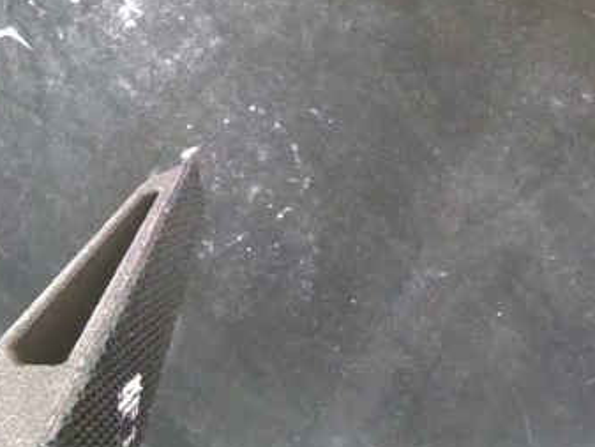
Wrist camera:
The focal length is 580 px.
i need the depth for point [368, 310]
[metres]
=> around 0.267 m
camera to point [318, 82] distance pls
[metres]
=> around 0.267 m
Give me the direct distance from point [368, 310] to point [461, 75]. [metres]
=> around 0.115 m
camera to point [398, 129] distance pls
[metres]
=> around 0.256 m
